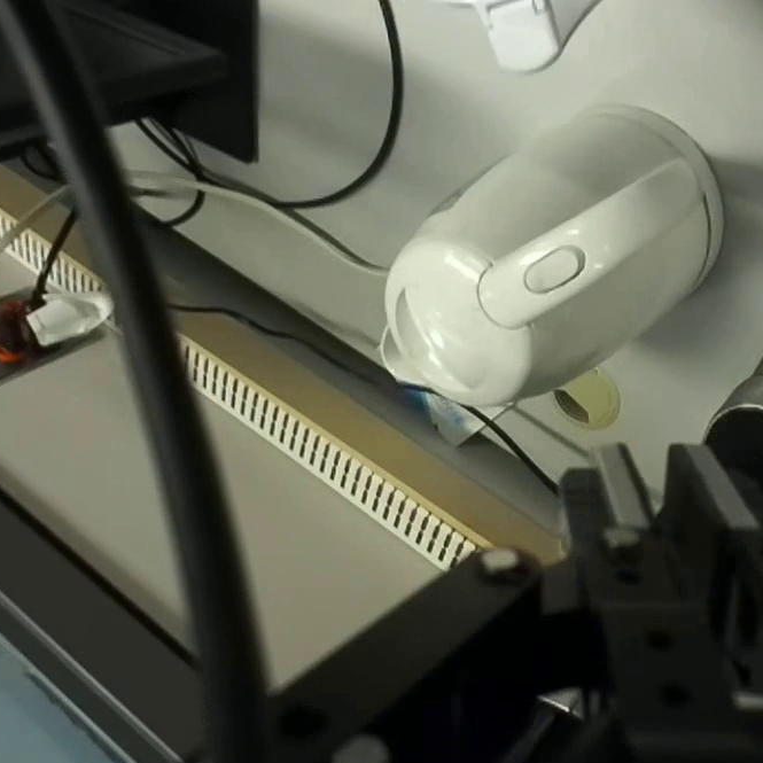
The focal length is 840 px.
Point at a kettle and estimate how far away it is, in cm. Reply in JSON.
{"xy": [554, 258], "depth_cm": 43.0}
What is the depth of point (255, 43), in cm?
78.9
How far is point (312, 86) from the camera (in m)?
0.78
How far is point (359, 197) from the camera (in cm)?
80.9
